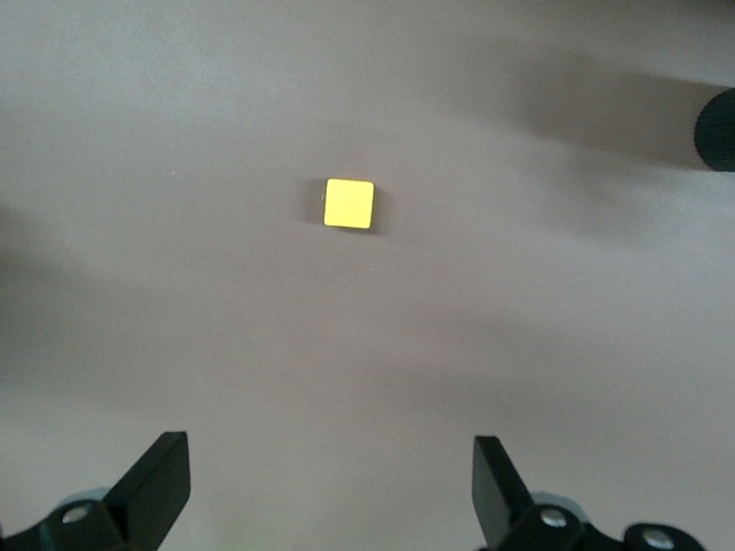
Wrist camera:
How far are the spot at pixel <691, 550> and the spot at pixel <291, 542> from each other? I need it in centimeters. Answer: ~66.8 cm
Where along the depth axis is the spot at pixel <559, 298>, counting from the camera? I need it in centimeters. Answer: ~60.0 cm
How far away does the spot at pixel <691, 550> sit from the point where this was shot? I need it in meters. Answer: ~0.093 m
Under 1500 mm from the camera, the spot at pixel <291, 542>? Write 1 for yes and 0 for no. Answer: 1
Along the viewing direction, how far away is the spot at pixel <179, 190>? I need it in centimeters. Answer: ~56.0 cm
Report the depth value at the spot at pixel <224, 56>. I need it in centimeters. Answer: ~53.2 cm
